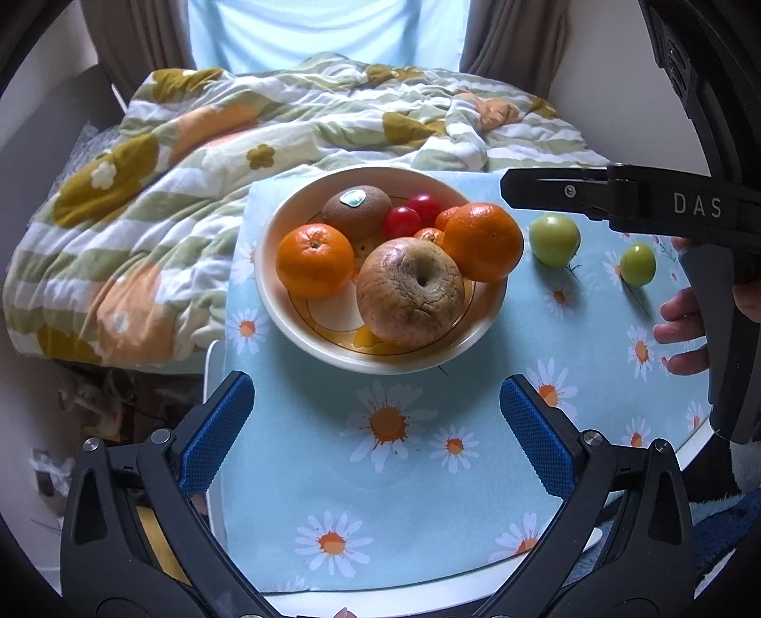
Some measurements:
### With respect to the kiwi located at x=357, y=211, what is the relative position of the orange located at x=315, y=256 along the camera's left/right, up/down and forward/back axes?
Left: 2.6 centimeters / down: 4.1 centimeters / back: 3.7 centimeters.

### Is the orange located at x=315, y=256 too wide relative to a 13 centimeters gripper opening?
No.

